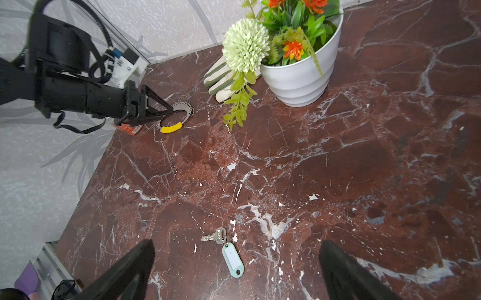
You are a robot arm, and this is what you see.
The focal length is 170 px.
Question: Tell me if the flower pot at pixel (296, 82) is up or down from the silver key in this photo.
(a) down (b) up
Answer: b

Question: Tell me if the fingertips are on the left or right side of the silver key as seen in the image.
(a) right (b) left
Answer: a

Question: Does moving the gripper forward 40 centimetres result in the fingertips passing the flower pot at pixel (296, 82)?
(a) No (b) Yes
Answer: b

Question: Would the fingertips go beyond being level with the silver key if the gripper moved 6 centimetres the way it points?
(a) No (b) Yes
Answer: a

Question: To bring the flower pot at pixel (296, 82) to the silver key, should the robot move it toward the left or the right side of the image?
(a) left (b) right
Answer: a

